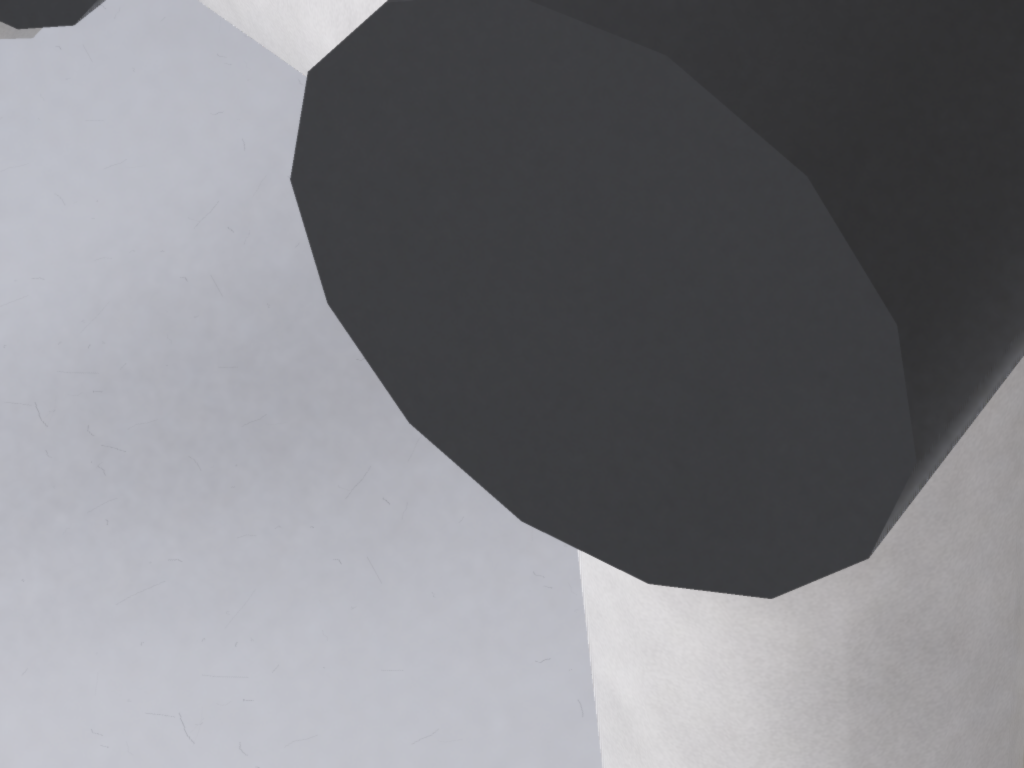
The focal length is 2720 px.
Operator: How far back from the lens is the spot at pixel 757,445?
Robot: 376 mm
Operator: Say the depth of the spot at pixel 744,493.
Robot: 384 mm
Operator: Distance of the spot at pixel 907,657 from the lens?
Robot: 443 mm
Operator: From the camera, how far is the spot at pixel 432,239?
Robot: 390 mm
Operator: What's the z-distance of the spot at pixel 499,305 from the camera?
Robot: 390 mm
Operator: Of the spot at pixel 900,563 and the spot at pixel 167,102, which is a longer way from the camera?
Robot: the spot at pixel 167,102
